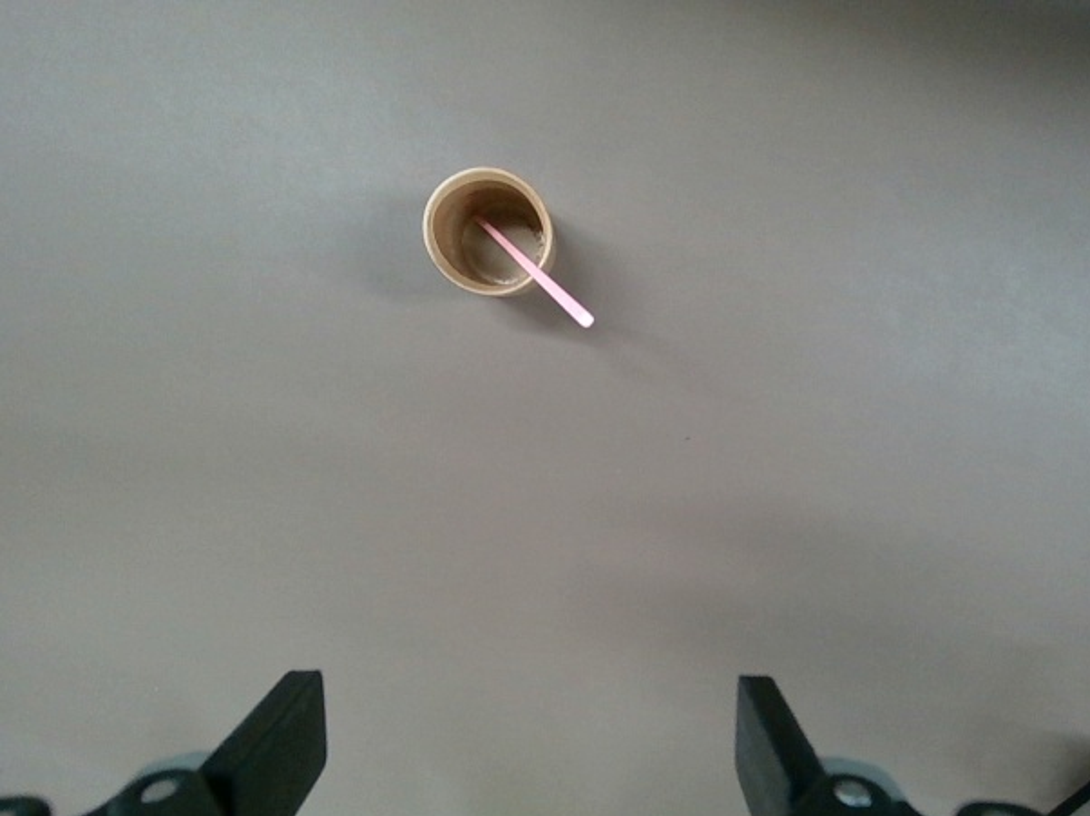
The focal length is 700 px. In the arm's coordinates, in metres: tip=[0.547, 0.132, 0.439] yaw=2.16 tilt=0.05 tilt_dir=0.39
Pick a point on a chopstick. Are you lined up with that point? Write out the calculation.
Chopstick: at (544, 283)
Spot straight below the gripper: (570, 424)
Error right in the image: about -0.012 m
Error up in the image: about 0.109 m
Image right, in the arm's axes = (cos(yaw), sin(yaw)) = (cos(2.16), sin(2.16)) = (-0.556, 0.831)
Image up, in the arm's axes = (-sin(yaw), cos(yaw)) = (-0.831, -0.556)
Move = error right * image right + error up * image up = -0.012 * (-0.556, 0.831) + 0.109 * (-0.831, -0.556) = (-0.084, -0.071) m
Target = tip + move = (0.547, 0.132) + (-0.084, -0.071) = (0.463, 0.061) m
Distance to move = sqrt((-0.084)^2 + (-0.071)^2) = 0.110 m
Lined up (within 0.02 m)? 0.110 >= 0.02, so no
